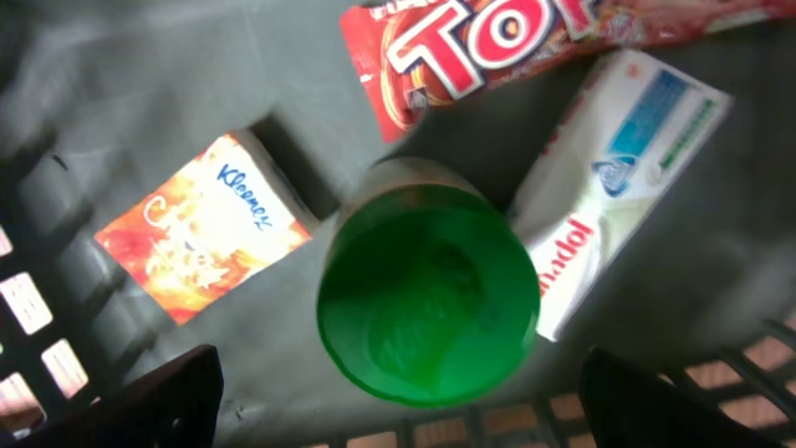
The red snack bar lies roughly 111 mm from the fingertips.
